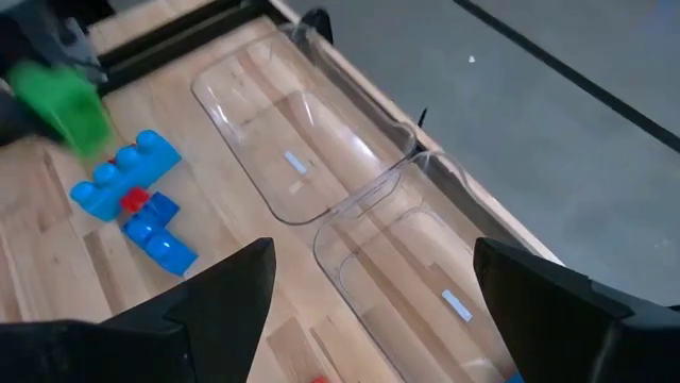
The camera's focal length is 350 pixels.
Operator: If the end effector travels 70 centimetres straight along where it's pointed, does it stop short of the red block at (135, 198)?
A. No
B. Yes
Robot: A.
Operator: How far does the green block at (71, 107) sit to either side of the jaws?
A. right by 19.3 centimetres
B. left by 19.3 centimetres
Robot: B.
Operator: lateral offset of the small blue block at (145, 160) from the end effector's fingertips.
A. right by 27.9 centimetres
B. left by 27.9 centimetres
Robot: B.
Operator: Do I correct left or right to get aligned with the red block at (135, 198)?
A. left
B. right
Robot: A.
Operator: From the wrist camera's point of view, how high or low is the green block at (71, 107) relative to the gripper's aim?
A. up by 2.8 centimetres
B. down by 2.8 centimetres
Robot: A.
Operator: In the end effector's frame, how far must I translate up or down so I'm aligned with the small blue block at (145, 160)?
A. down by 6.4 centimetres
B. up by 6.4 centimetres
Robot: A.
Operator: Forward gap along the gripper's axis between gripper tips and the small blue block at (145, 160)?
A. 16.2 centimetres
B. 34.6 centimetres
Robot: B.
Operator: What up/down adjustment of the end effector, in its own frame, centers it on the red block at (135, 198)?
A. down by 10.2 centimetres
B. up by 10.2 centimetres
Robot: A.
